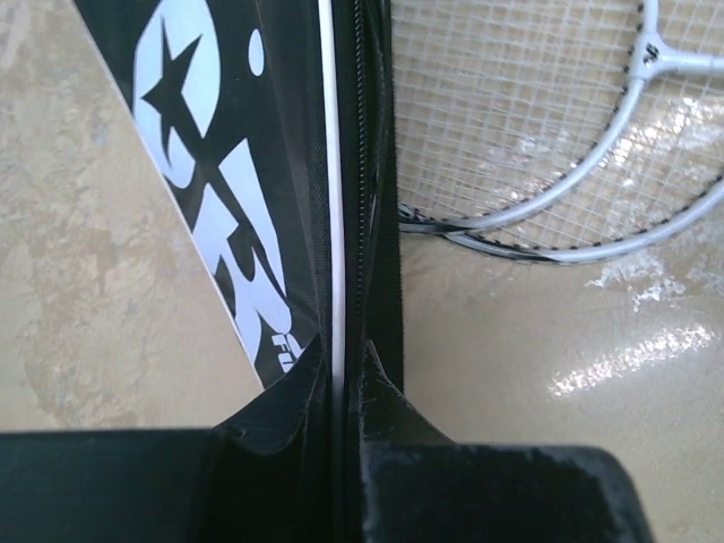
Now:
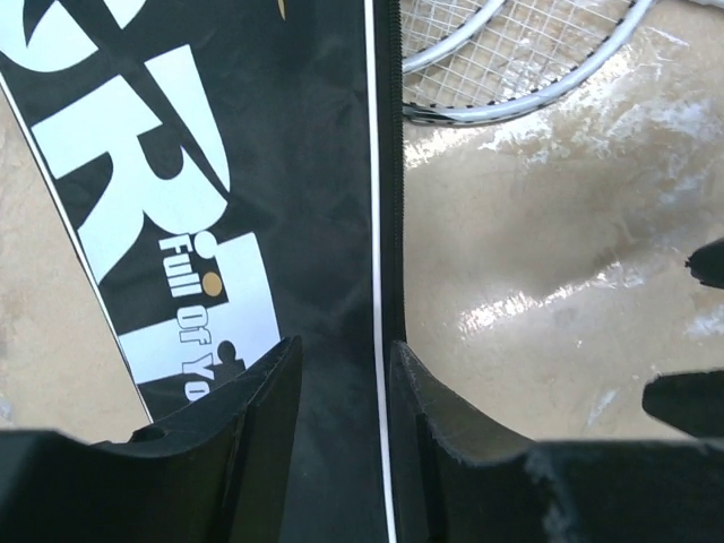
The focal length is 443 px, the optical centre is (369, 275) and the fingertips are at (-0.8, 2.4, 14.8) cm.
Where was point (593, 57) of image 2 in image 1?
[705, 197]
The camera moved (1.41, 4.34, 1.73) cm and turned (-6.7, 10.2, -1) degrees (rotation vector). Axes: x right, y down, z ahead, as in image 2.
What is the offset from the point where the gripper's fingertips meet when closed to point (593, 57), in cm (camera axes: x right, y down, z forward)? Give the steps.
Match in image 1: (705, 197)
Lens distortion: small
Without the rotation = (705, 197) rotated by (6.7, -10.2, 1) degrees = (603, 159)
Disparity in y = 159 - 57 = 102 px
Pixels from centre = 159 - 275 = -116 px
Depth = (focal length * move down - pixels from centre * move ahead) / disparity = (443 * 4.34 - (-116) * 1.73) / 102 = (1922.62 - (-200.68)) / 102 = 2123.3 / 102 = 20.8 cm
Right of the camera: about 10.7 cm
Down from the camera: about -10.4 cm
From the fingertips = (right, down, depth) - fingertips = (10.7, -10.4, 20.8) - (-0.8, 2.4, 14.8) = (11.5, -12.8, 6.0) cm
Would closing now pinch that exact spot? no
